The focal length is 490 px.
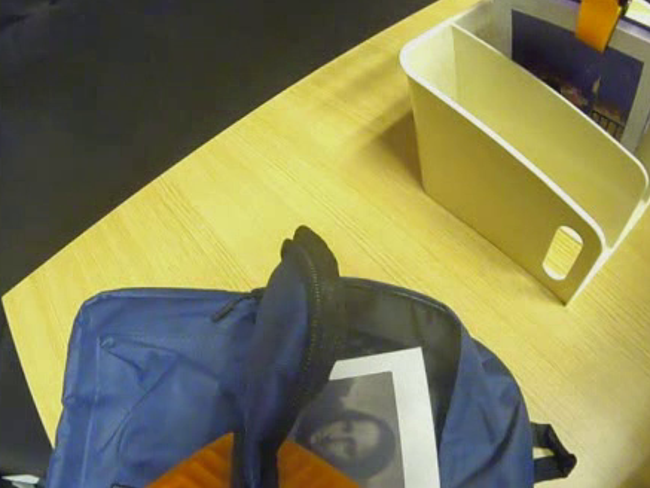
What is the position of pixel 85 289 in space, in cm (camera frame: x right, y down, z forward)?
(-31.0, 6.8, 56.0)

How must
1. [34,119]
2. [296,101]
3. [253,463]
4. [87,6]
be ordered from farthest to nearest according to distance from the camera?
[296,101] > [34,119] > [87,6] > [253,463]

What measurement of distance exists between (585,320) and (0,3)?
0.637m

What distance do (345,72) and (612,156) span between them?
1.402 ft

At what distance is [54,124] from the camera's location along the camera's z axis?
0.442 meters

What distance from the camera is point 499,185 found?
1.291 feet

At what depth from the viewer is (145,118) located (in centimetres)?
52.6

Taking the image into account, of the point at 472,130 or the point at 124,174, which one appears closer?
the point at 472,130

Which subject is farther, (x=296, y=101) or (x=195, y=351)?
(x=296, y=101)

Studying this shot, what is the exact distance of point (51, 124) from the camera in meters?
0.439

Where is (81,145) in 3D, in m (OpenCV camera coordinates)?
(-0.280, -0.134, 0.490)

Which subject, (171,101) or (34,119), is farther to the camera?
(171,101)

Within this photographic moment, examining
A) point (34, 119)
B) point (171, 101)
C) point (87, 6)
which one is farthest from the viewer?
point (171, 101)

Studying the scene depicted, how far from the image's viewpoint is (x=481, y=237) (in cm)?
49.3

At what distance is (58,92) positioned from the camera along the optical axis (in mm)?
415

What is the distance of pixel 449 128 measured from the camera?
39.6cm

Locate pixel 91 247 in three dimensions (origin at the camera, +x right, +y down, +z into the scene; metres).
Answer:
(-0.317, 0.005, 0.592)

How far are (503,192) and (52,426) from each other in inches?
22.81

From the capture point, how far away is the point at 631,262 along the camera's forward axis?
1.432 ft

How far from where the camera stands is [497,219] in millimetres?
439

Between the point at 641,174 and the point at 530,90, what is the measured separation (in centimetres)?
12.7

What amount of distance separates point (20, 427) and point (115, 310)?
0.414 meters

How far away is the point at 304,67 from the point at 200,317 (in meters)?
0.445
